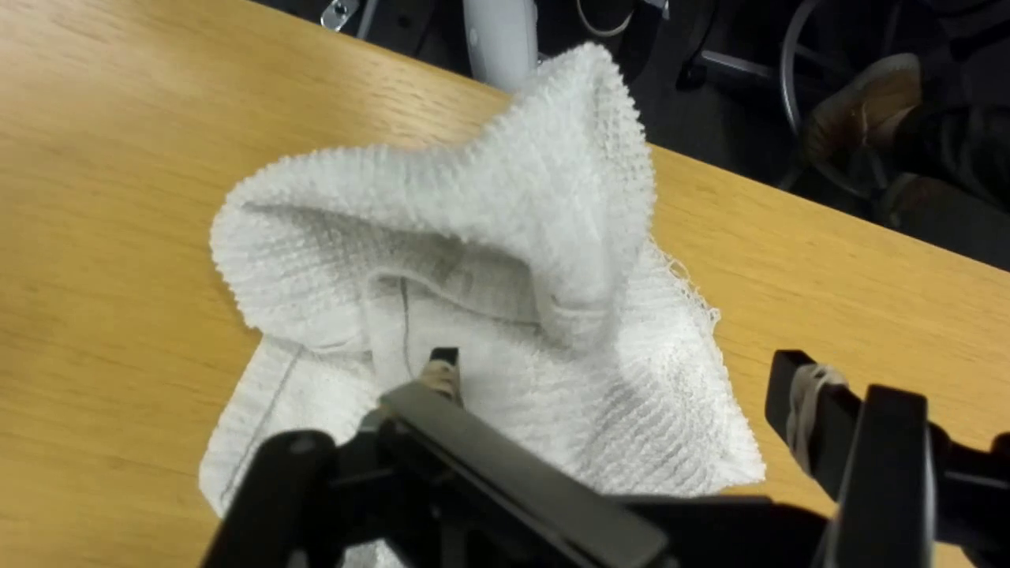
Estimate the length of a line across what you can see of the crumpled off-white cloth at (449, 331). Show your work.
Real span: about 18.7 cm
Endpoints: (229, 401), (673, 262)
Span in pixels = sqrt((673 - 229)^2 + (401 - 262)^2) = 465 px
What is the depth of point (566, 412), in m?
0.20
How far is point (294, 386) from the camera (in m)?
0.22
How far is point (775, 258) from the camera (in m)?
0.28
